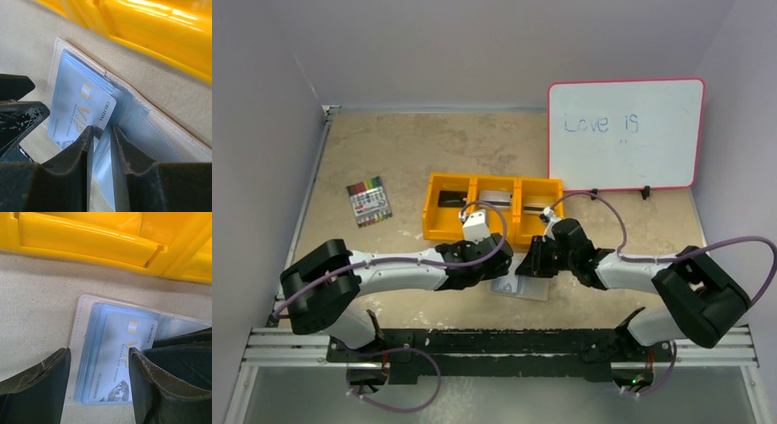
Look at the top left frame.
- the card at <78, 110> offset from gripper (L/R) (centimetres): left 2.0
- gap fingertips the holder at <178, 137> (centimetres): 5.7
